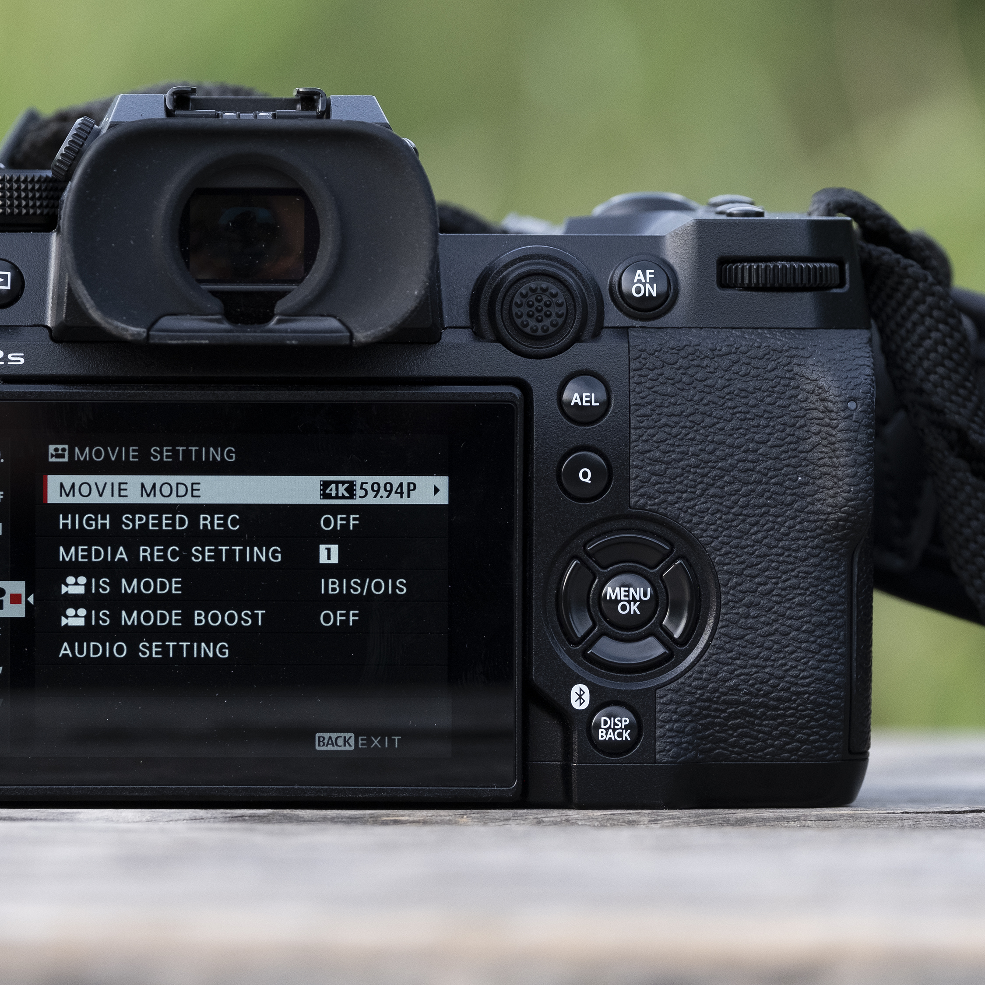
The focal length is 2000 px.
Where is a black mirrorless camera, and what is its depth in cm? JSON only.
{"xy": [347, 480], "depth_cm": 26.1}
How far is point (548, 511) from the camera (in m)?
0.266
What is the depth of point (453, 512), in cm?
26.3
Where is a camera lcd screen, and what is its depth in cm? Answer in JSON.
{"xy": [228, 591], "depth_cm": 26.0}
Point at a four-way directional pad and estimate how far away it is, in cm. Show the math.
Position in the image: (627, 602)
Opposite edges: (585, 546), (670, 658)
Apparent span = sqrt((670 - 585)^2 + (658 - 546)^2) = 141 px
True span ≈ 1.9 cm
Depth = focal length * true span / apparent span = 2000 * 1.9 / 141 = 27.0 cm
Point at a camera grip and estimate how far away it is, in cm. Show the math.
Position in the image: (764, 532)
Opposite edges: (747, 332), (785, 759)
Apparent span = sqrt((785 - 747)^2 + (759 - 332)^2) = 429 px
True span ≈ 5.8 cm
Depth = focal length * true span / apparent span = 2000 * 5.8 / 429 = 27.0 cm
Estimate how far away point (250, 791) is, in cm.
26.0
